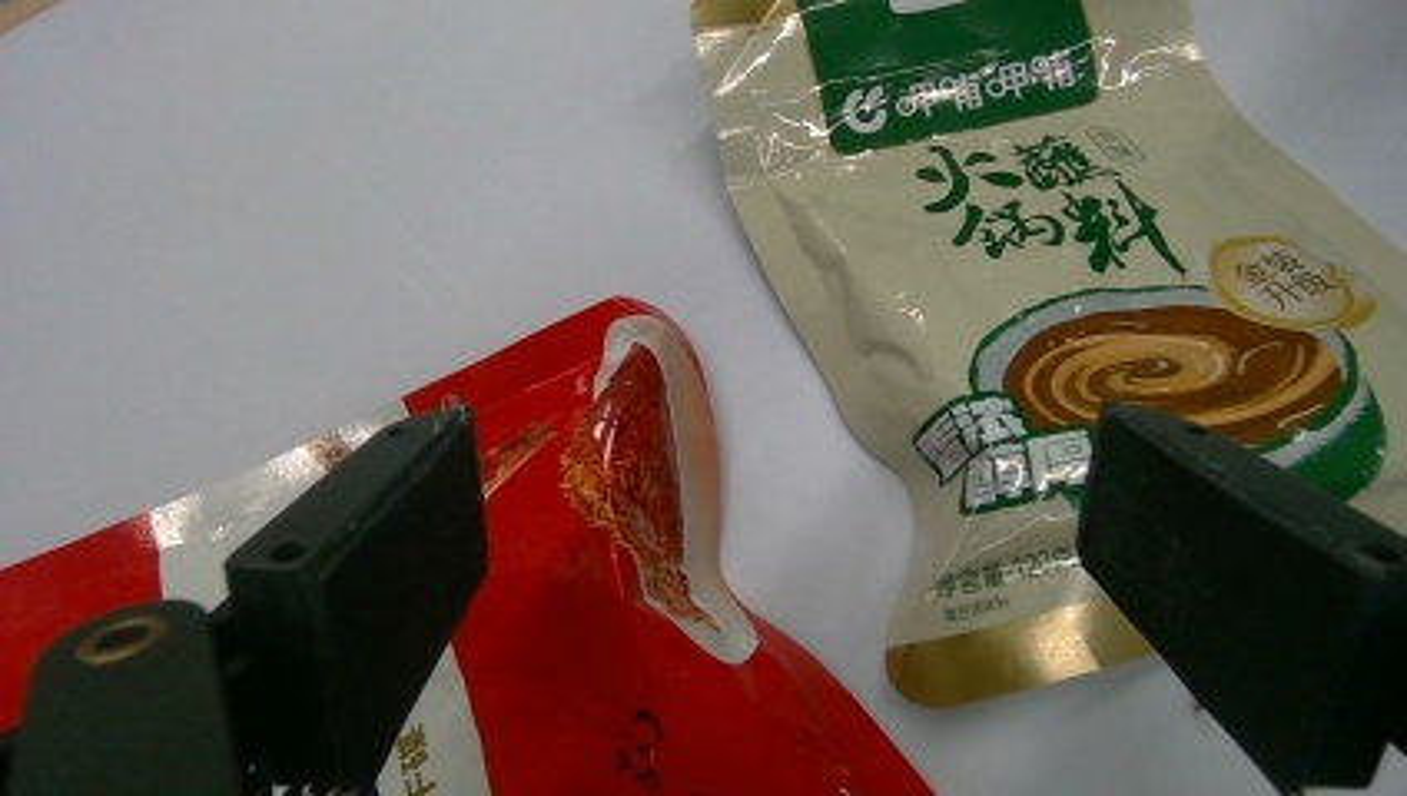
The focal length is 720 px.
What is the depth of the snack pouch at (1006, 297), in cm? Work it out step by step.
Real size ~ 12.2 cm
Endpoints: (816, 361), (1326, 191)
Apparent size = sqrt((1326 - 816)**2 + (361 - 191)**2) = 538 px
Depth = focal length * real size / apparent size = 720 * 12.2 / 538 = 16.3 cm
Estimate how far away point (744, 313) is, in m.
0.169
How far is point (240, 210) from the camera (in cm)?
21.6
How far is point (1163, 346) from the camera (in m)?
0.134
